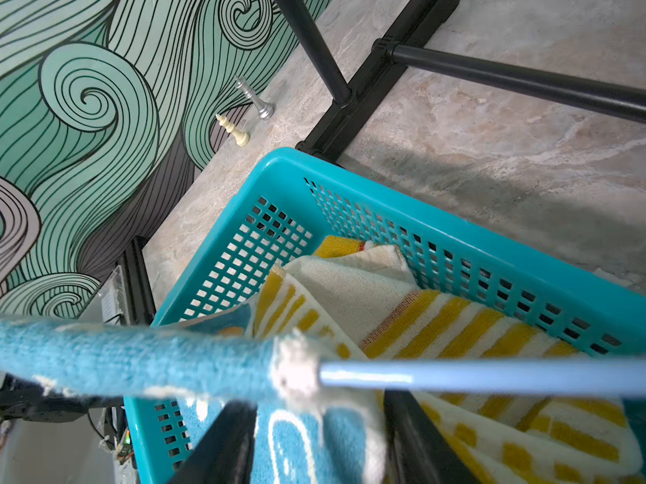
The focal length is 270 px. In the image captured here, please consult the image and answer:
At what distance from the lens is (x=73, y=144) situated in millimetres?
449

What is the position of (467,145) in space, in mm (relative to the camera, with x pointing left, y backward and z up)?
(-146, -278, 91)

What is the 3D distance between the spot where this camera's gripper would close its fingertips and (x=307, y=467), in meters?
0.035

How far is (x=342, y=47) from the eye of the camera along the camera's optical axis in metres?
0.451

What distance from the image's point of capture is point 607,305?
4.52 inches

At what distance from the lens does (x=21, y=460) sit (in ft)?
1.652

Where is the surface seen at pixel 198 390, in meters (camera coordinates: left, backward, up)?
(0.038, -0.083, -0.043)

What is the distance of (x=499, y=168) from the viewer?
255mm

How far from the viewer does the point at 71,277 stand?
21.62 inches

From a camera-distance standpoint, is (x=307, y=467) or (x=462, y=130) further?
(x=462, y=130)

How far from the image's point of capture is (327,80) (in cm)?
31.6

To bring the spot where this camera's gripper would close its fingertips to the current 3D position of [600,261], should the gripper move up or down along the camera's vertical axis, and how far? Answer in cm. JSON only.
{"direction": "up", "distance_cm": 3.7}

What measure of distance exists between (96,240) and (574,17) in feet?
2.574

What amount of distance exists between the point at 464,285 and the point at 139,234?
0.640m

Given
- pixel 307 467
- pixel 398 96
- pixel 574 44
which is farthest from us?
pixel 398 96

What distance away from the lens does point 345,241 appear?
0.851 feet

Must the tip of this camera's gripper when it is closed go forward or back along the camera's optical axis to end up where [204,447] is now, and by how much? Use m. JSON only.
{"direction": "back", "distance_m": 0.027}

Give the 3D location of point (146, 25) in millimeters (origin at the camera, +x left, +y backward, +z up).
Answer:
(286, -428, 327)

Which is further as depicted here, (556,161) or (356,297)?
(556,161)

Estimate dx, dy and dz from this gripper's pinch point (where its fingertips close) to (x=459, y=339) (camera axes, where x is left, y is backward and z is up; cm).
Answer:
(-8.6, -7.6, -0.6)

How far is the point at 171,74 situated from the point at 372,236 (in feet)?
1.597

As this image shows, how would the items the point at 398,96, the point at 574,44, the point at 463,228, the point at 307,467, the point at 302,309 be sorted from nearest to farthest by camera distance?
the point at 307,467 → the point at 463,228 → the point at 302,309 → the point at 574,44 → the point at 398,96

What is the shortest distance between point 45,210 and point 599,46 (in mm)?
783

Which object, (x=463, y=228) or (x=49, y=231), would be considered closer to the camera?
(x=463, y=228)

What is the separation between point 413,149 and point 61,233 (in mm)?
635

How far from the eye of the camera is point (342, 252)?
253 millimetres

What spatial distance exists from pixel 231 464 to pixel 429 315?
0.466ft
